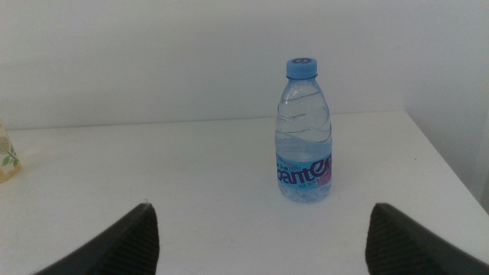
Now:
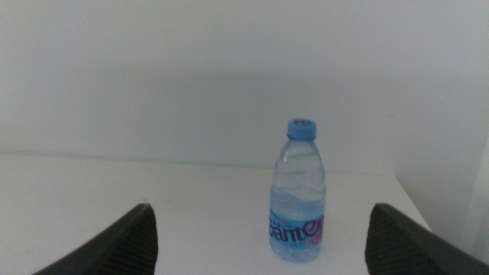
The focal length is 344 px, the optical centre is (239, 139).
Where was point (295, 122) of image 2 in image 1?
[294, 62]
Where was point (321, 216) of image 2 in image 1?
[328, 155]
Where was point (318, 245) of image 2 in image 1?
[328, 184]
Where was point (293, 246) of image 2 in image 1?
[302, 187]
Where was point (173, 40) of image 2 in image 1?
out of view
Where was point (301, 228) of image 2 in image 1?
[309, 169]
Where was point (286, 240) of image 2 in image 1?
[294, 182]
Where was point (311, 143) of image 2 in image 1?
[312, 81]
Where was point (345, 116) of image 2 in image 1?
[350, 52]
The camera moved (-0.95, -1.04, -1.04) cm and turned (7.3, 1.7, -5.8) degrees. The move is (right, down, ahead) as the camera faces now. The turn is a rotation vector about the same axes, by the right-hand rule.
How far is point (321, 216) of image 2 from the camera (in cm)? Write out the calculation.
Match in image 1: (328, 155)
Lens distortion: small
Corrected for the turn = (328, 155) rotated by (-7.3, -1.7, 5.8) degrees = (314, 208)
Parallax in y = 208 - 216 = -8 px, too small to triangulate
Depth ~ 38.7 cm
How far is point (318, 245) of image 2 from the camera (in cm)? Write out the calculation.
Match in image 1: (328, 184)
Lens distortion: small
Corrected for the turn = (328, 184) rotated by (-7.3, -1.7, 5.8) degrees = (312, 238)
Parallax in y = 238 - 245 = -7 px, too small to triangulate
Depth ~ 40.2 cm
